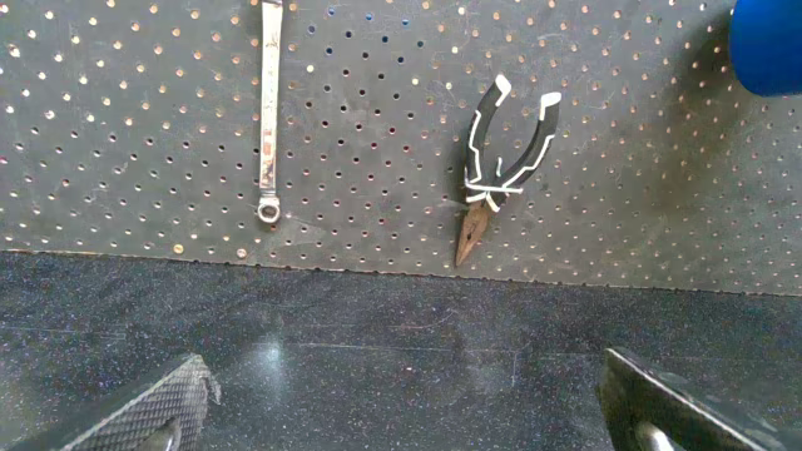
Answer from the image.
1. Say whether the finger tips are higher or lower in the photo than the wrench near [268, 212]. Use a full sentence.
In the photo, the finger tips appear lower than the wrench near [268, 212].
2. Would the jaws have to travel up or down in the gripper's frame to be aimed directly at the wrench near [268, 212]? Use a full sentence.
For pointing at the wrench near [268, 212], the required vertical shift in the gripper's frame is down.
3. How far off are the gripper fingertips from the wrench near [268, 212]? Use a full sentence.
The wrench near [268, 212] is located 26.7 centimeters from the end effector's fingertips.
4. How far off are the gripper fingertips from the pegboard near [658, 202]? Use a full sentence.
The pegboard near [658, 202] is located 36.5 centimeters from the end effector's fingertips.
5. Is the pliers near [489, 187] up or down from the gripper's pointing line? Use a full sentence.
In gripper coordinates, the vertical direction toward the pliers near [489, 187] is down.
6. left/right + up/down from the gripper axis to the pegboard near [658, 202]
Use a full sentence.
The in-plane displacement from the gripper axis to the pegboard near [658, 202] amounts to 22.3 centimeters right and 6.9 centimeters down.
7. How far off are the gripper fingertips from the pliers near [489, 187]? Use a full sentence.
The pliers near [489, 187] are located 22.9 centimeters from the end effector's fingertips.
